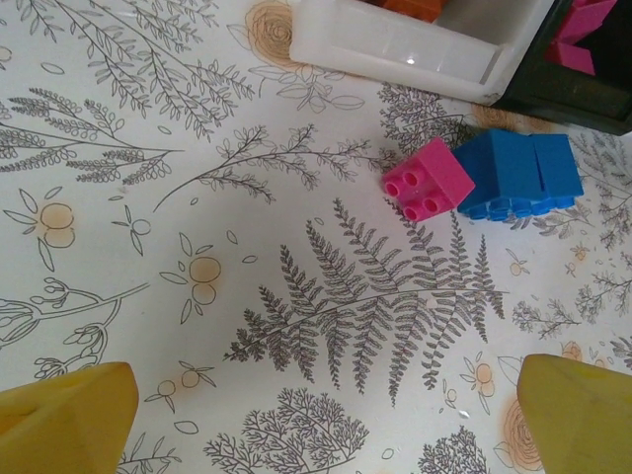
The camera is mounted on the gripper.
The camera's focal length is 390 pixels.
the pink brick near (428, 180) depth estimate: 18cm
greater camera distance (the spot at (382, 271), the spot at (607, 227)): the spot at (607, 227)
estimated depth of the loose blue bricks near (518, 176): 20cm
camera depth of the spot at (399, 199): 20cm
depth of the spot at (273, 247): 17cm
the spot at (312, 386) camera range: 17cm
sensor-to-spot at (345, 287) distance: 18cm
